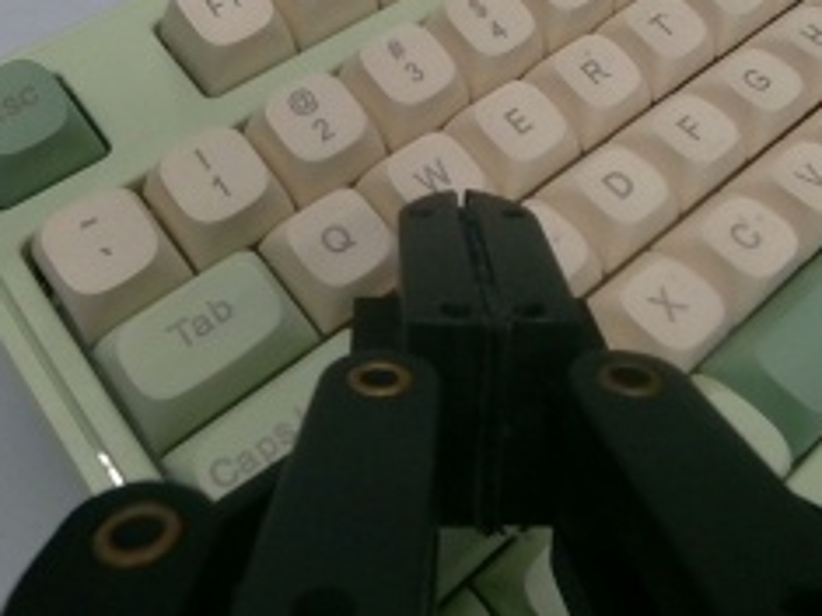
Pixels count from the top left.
[request] With the gripper opened to 3 centimetres, will the key at <225, 330> fit between the fingers? Write 1 for yes and 0 for no.
[reply] 1
[request] Which is closest to the camera between the keyboard and the key at <225, 330>?
[reply] key
